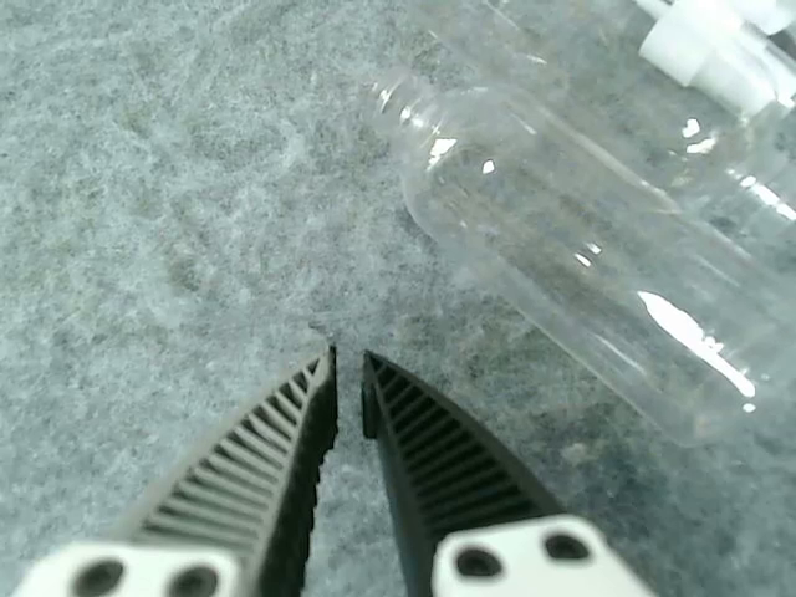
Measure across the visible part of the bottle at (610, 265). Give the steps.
True size ~ 13.2 cm
Endpoints: (381, 80), (776, 400)
Size in pixels = sqrt((776 - 381)**2 + (400 - 80)**2) = 508 px
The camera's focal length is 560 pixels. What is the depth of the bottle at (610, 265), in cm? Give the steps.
Distance = focal length * true size / size in pixels = 560 * 13.2 / 508 = 14.6 cm
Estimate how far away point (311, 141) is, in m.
0.162
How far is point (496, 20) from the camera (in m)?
0.164
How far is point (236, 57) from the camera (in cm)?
17.1
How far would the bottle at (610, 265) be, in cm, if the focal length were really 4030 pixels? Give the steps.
Distance = focal length * true size / size in pixels = 4030 * 13.2 / 508 = 104.7 cm
